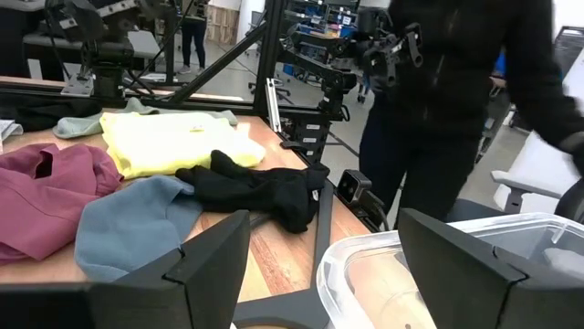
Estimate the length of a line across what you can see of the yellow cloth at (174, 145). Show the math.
Actual size ≈ 25.3 cm
Edges: (108, 145), (260, 145)
Size in pixels = 260 - 108 = 152 px
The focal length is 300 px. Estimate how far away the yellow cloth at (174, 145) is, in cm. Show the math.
Distance from the camera = focal length * actual size / size in pixels = 300 * 25.3 / 152 = 49.9 cm
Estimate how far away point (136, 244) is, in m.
0.282
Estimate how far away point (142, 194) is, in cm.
33.2
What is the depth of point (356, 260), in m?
0.156
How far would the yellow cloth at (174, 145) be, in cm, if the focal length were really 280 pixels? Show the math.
Distance from the camera = focal length * actual size / size in pixels = 280 * 25.3 / 152 = 46.6 cm
